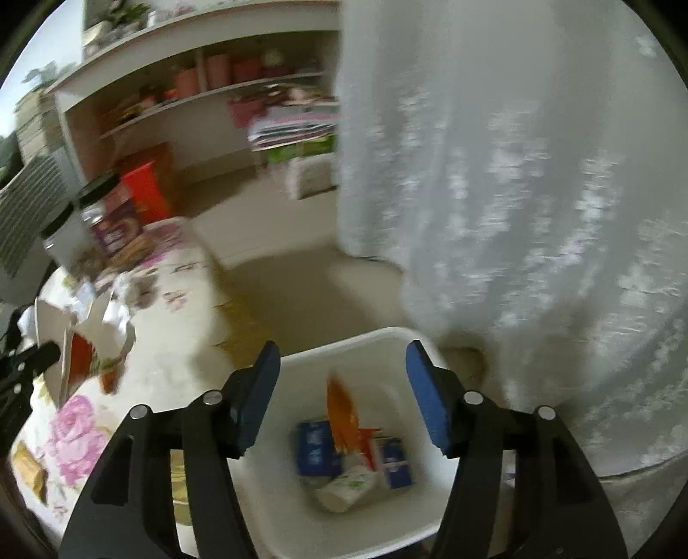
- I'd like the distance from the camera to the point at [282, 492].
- That's 263 millimetres.
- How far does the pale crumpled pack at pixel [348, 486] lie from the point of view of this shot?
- The camera is 323 millimetres from the pale crumpled pack at pixel [348, 486].
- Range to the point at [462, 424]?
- Around 66 millimetres.
